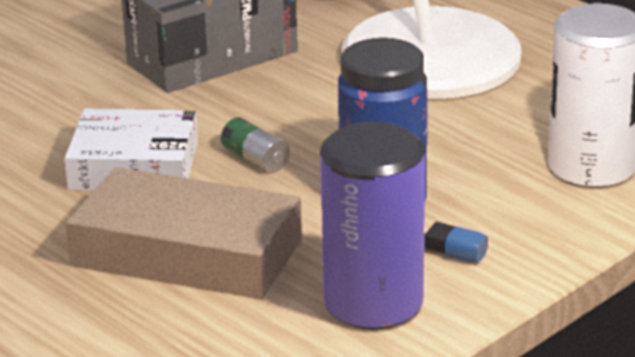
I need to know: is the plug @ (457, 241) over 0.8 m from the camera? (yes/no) Yes.
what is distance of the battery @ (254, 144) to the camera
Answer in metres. About 1.34 m.
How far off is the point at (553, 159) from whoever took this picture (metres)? About 1.33 m.
